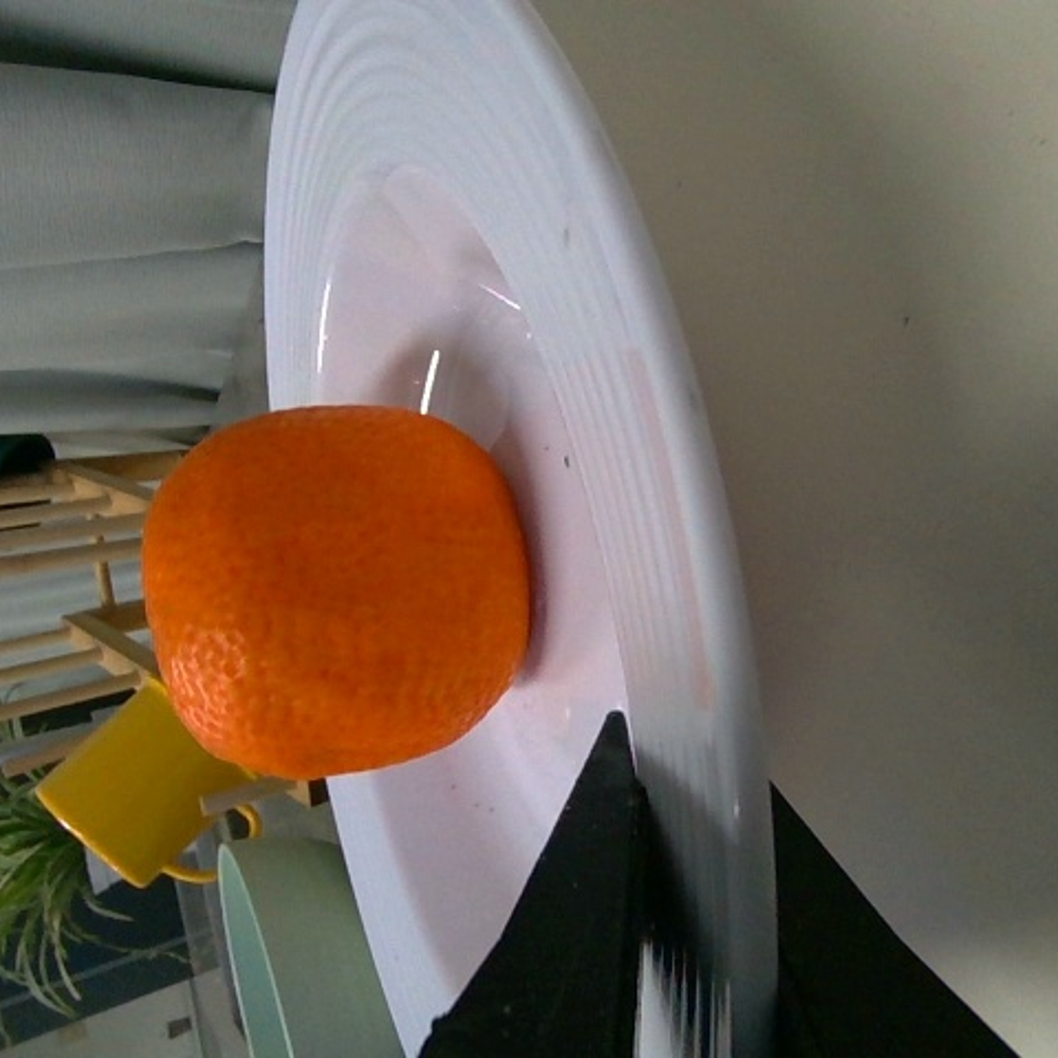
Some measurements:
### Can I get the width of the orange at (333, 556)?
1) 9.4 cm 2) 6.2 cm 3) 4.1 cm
2)

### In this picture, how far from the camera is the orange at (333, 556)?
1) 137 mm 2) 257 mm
1)

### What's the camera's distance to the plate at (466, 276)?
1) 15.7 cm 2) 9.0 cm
1)

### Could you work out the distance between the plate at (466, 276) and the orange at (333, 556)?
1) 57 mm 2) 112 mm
1)

